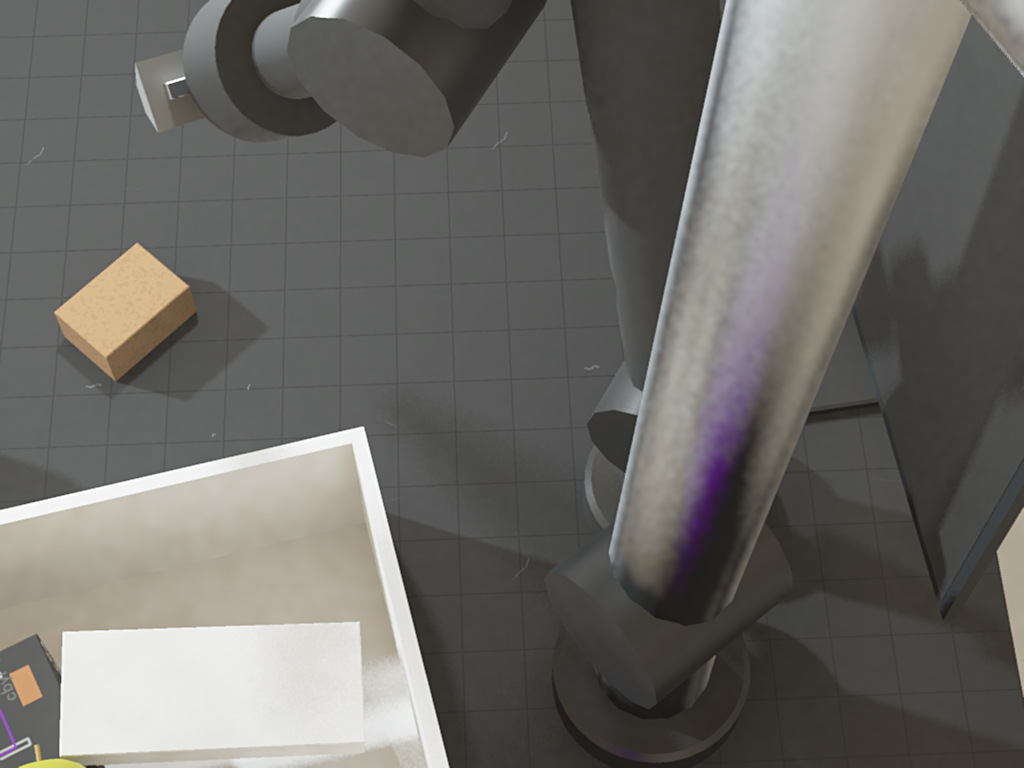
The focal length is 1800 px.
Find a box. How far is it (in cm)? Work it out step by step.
Pixel: (126, 311)
Edge pixels: (80, 350), (171, 272)
Apparent size = √((171 − 80)² + (350 − 272)²) = 120 px
True size ≈ 8.1 cm
Depth = focal length × true size ÷ apparent size = 1800 × 8.1 ÷ 120 = 121.5 cm
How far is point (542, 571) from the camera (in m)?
1.171
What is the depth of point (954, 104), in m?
0.919
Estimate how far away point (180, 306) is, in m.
1.241
